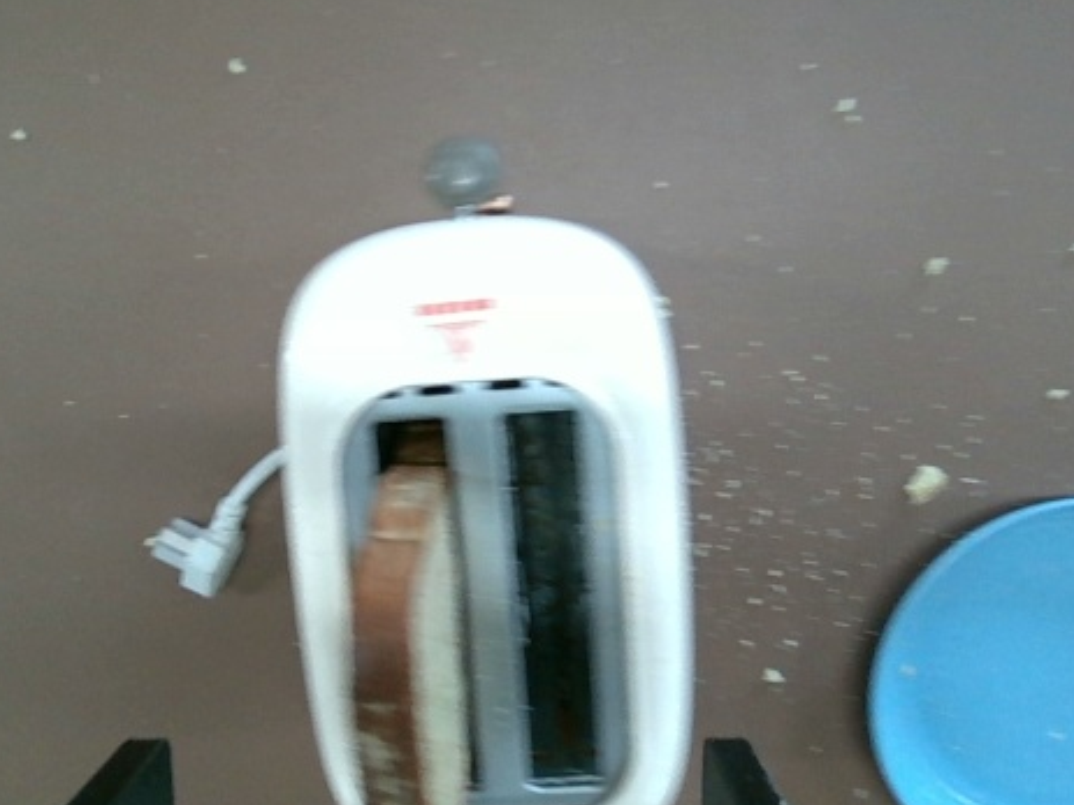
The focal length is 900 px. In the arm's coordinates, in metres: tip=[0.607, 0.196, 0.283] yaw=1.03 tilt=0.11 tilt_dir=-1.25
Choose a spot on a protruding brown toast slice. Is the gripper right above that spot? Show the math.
Protruding brown toast slice: pixel (409, 664)
Spot straight below the gripper: (492, 542)
Offset right in the image ≈ -0.016 m
Offset up in the image ≈ -0.008 m
Image right, in the arm's axes = (cos(yaw), sin(yaw)) = (cos(1.03), sin(1.03)) = (0.515, 0.857)
Image up, in the arm's axes = (-sin(yaw), cos(yaw)) = (-0.857, 0.515)
Move = offset right · image right + offset up · image up = -0.016 · (0.515, 0.857) + (-0.008) · (-0.857, 0.515) = (-0.001, -0.018) m
New position = tip + move = (0.607, 0.196) + (-0.001, -0.018) = (0.606, 0.178) m
Distance to move = √((-0.001)² + (-0.018)²) = 0.018 m
Lined up (within 0.02 m)? 0.018 < 0.02, so yes
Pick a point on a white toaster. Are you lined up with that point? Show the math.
White toaster: pixel (641, 386)
Spot straight below the gripper: (492, 542)
Offset right in the image ≈ 0.047 m
Offset up in the image ≈ 0.050 m
Image right, in the arm's axes = (cos(yaw), sin(yaw)) = (cos(1.03), sin(1.03)) = (0.515, 0.857)
Image up, in the arm's axes = (-sin(yaw), cos(yaw)) = (-0.857, 0.515)
Move = offset right · image right + offset up · image up = 0.047 · (0.515, 0.857) + 0.050 · (-0.857, 0.515) = (-0.019, 0.066) m
New position = tip + move = (0.607, 0.196) + (-0.019, 0.066) = (0.588, 0.262) m
Distance to move = √((-0.019)² + 0.066²) = 0.069 m
Lined up (within 0.02 m)? 0.069 ≥ 0.02, so no
